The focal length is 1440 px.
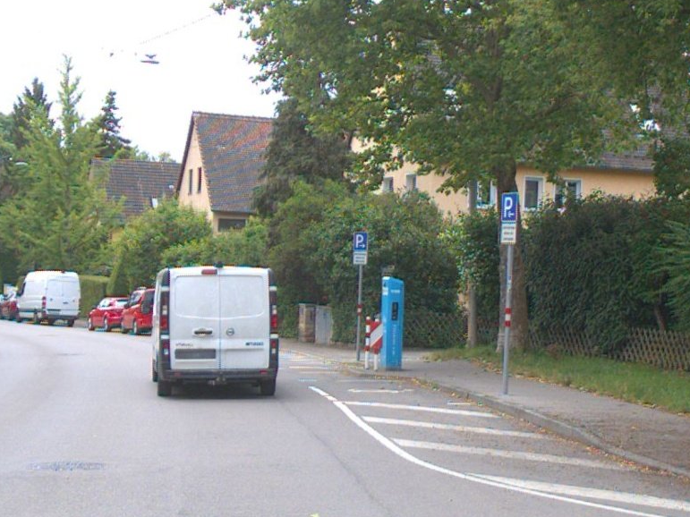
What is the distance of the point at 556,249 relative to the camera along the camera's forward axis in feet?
106

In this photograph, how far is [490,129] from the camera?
28.8 metres

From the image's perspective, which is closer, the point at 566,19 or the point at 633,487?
the point at 633,487

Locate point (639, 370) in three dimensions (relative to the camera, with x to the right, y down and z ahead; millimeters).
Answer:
(5203, 1893, 25564)

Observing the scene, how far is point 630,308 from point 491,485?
1876cm

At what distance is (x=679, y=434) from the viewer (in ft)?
53.6

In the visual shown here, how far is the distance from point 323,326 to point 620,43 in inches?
1268

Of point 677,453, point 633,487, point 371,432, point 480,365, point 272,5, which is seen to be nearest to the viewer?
point 633,487

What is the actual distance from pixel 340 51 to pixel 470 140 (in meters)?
3.51

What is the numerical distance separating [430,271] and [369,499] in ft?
104

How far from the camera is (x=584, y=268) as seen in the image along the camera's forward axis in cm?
3115

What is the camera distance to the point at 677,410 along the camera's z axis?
1947 cm

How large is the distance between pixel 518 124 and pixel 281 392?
8.83 metres

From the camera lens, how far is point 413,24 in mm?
31096

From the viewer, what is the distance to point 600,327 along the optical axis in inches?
1220

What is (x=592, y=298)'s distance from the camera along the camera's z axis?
31.3 m

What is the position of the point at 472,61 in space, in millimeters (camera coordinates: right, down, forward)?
(2567, -3801, 29377)

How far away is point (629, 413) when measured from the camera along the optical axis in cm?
1885

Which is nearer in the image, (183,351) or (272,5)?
(183,351)

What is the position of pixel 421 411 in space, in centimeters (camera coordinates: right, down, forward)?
(107, 204, 2020)

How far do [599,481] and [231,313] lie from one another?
9.44 metres

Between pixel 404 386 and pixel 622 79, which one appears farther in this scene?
pixel 404 386

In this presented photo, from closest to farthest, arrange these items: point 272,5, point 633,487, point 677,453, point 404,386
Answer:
1. point 633,487
2. point 677,453
3. point 404,386
4. point 272,5
